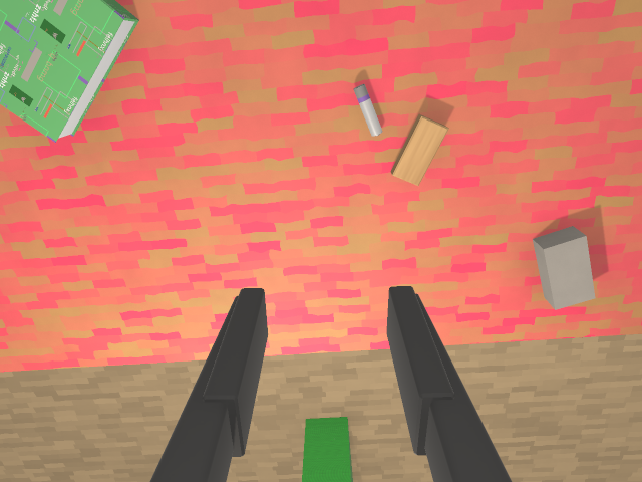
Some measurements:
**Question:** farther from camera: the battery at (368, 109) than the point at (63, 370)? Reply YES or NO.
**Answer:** NO

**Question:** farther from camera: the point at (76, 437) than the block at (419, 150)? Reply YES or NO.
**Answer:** YES

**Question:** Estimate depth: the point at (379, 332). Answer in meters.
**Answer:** The camera sees the point at (379, 332) at a depth of 0.47 meters.

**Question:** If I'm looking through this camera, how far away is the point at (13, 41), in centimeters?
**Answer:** The point at (13, 41) is at a depth of 33 centimeters.

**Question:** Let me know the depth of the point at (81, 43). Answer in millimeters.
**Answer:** The depth of the point at (81, 43) is 327 millimeters.

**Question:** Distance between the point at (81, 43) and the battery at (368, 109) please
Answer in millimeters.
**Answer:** Between the point at (81, 43) and the battery at (368, 109), the distance is 236 millimeters.

